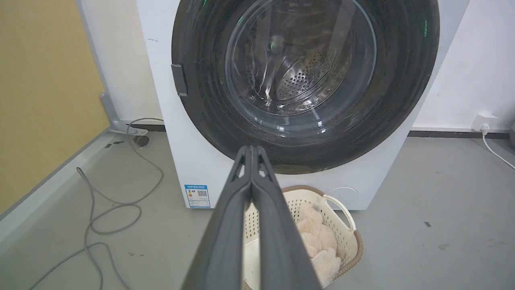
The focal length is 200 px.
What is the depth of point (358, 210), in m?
0.71
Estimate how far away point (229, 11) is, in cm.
34.9
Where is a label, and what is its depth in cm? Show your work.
Position in the image: (197, 195)
Edge pixels: (186, 196), (208, 196)
Size in the image = 208 − 186 = 22 px
Physical size ≈ 7.1 cm
Depth = focal length × physical size / size in the image = 200 × 7.1 / 22 = 64.5 cm
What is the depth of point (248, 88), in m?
0.48
